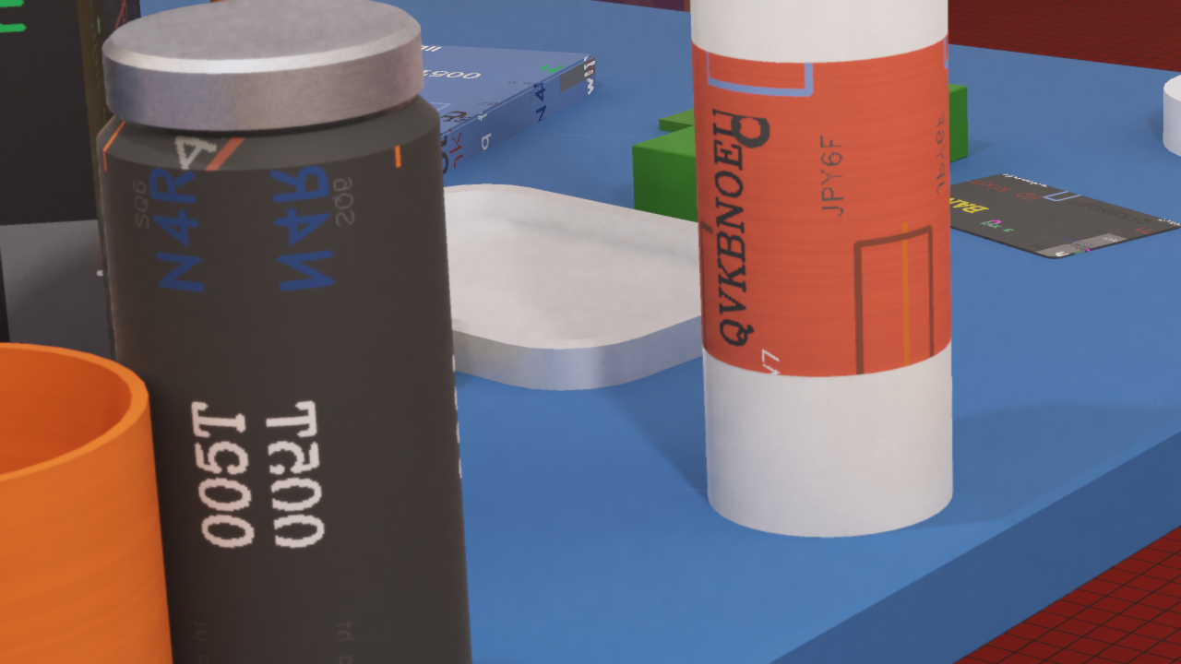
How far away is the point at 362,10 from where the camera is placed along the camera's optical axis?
639 mm

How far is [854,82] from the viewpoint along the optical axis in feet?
2.392

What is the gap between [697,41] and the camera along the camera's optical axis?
0.748m

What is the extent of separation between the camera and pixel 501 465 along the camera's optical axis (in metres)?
0.820

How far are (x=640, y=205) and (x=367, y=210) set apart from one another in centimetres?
42.6

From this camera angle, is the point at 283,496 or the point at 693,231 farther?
the point at 693,231

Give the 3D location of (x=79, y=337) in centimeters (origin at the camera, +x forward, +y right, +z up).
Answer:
(76.6, -12.2, -0.1)

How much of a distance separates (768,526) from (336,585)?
165 mm

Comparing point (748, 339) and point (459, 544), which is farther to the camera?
point (748, 339)

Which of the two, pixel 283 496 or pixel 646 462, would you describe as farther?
pixel 646 462

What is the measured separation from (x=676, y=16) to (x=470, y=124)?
0.237m

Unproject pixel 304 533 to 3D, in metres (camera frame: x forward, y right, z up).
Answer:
(0.625, -0.056, -0.039)

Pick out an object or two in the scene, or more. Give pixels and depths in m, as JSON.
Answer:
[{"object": "card", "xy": [1044, 217], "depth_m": 1.016}]

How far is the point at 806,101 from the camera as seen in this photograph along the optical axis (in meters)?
0.730

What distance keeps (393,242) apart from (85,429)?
78 mm

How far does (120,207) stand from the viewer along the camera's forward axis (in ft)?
2.032

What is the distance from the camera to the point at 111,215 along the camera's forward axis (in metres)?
0.624

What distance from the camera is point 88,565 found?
589 mm
